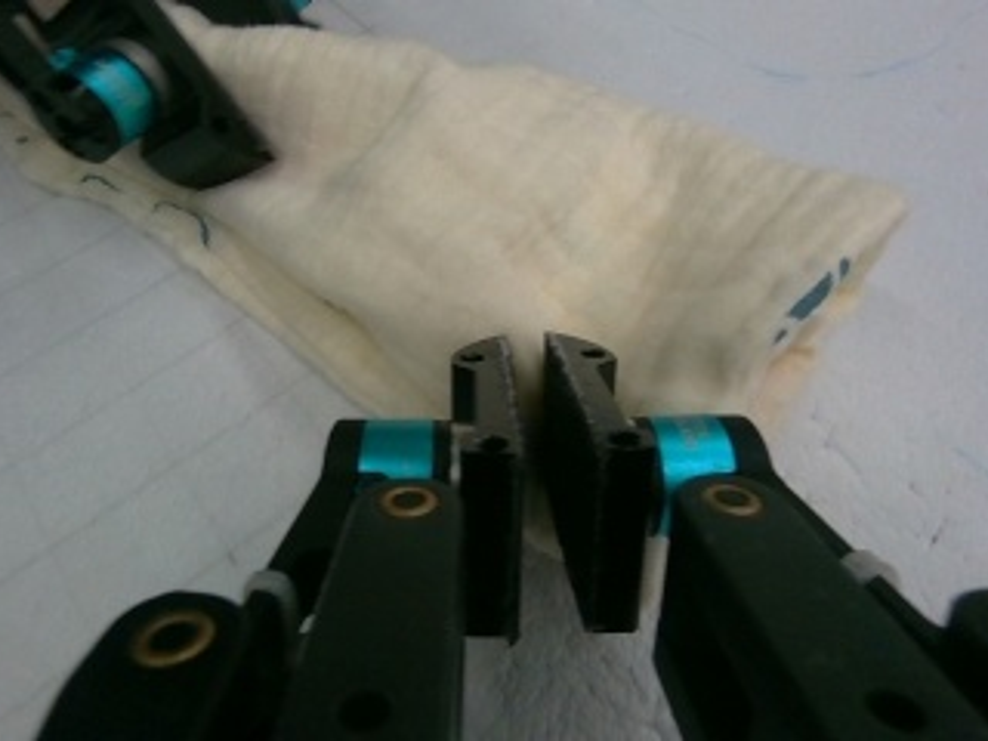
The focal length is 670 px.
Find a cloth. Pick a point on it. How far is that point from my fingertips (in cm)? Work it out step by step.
Where the fingertips would meet: at (509, 408), depth: about 11.2 cm
Cloth: at (483, 202), depth: about 10.4 cm
Ahead = object depth - fingertip depth = 10.4 - 11.2 = -0.8 cm
Right of the fingertips: about -0.5 cm
Down from the fingertips: about -3.3 cm
Total distance = sqrt(ahead^2 + right^2 + down^2) = sqrt((-0.8)^2 + (-0.5)^2 + (-3.3)^2) = 3.4 cm
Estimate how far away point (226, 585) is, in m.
0.108
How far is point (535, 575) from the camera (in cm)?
9.7
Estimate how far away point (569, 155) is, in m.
0.112
